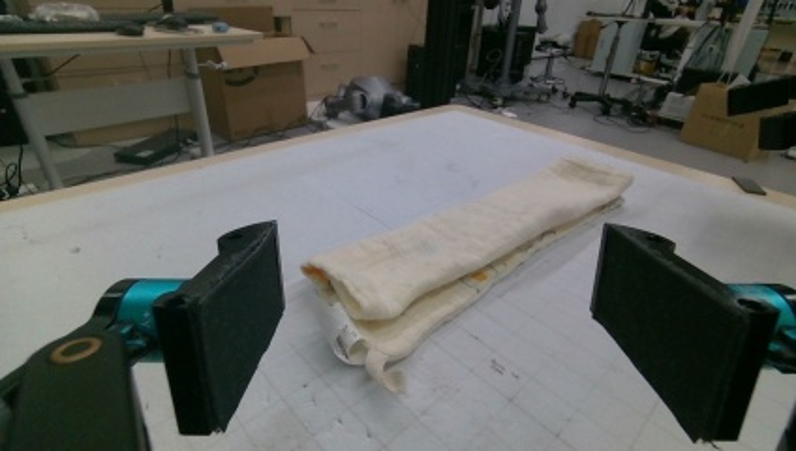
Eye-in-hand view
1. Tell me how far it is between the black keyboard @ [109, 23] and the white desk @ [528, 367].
They're about 165.1 centimetres apart.
